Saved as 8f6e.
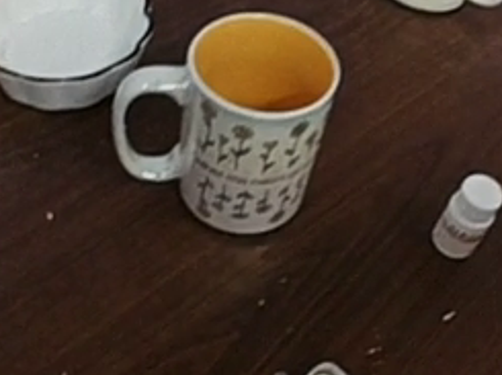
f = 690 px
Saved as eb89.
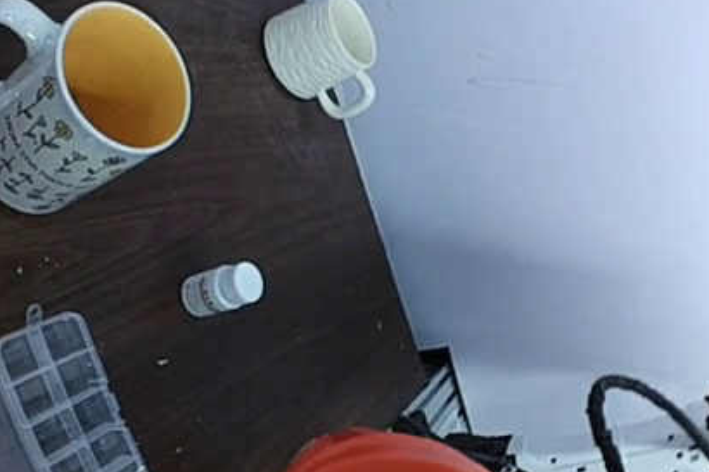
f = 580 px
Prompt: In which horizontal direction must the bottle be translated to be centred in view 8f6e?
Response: left

